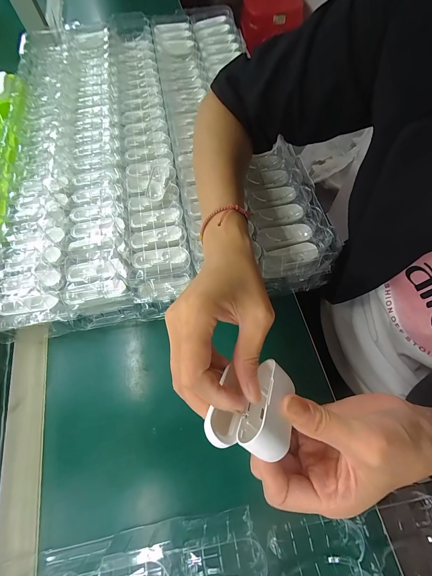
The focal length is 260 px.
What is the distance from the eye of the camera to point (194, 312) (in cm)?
16.1

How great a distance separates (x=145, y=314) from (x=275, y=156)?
0.917 feet

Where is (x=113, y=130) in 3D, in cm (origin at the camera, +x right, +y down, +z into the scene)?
(-15.6, -23.7, 40.2)

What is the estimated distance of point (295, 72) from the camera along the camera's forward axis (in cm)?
23.1

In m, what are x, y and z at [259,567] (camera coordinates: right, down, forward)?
(0.036, 0.230, 0.206)

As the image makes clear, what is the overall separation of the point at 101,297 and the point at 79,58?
0.524 metres

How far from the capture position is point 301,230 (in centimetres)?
32.0

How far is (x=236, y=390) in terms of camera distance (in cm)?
18.7

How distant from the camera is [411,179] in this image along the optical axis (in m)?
0.187

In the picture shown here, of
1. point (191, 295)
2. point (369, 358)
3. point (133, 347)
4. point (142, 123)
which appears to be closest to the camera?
point (191, 295)

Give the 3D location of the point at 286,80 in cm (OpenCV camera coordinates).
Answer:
(6.3, -18.4, 23.6)

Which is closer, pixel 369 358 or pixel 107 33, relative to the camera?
pixel 369 358

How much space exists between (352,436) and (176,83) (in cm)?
56.1

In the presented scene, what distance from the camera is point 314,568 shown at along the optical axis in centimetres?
20.2

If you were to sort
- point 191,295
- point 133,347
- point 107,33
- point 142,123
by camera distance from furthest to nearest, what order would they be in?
point 107,33 > point 142,123 > point 133,347 > point 191,295

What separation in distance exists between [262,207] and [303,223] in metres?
0.056

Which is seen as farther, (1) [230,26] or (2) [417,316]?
(1) [230,26]

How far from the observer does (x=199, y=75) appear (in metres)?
0.455

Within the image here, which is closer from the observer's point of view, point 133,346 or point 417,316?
point 417,316

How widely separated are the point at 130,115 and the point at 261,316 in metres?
0.422

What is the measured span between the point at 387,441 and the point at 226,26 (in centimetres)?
68.4

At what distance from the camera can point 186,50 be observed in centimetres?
48.8

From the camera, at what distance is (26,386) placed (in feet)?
0.945
